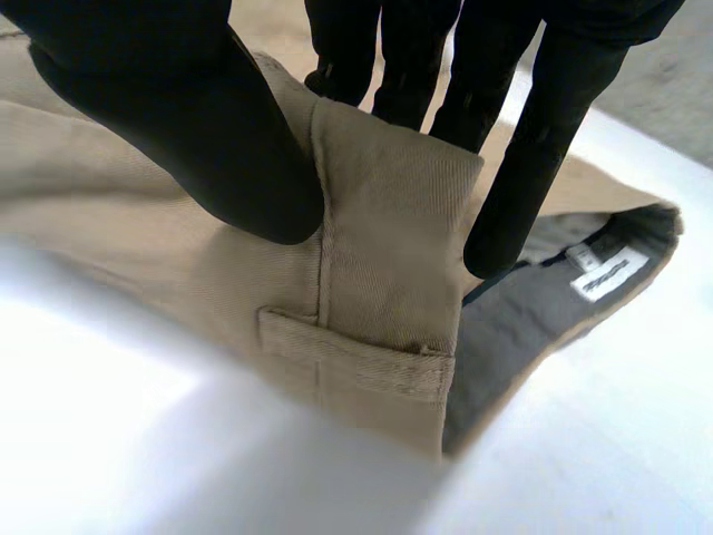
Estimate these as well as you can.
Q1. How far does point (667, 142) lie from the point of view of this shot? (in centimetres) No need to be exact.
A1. Point (667, 142) sits about 58 centimetres away.

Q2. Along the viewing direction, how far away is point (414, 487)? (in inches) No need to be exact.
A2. Around 6 inches.

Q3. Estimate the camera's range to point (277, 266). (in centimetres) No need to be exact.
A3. Point (277, 266) sits about 12 centimetres away.

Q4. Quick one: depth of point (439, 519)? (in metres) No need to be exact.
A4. Roughly 0.15 metres.

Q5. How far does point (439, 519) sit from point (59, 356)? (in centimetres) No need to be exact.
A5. Estimated: 14 centimetres.

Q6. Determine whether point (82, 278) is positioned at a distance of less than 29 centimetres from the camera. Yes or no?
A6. Yes

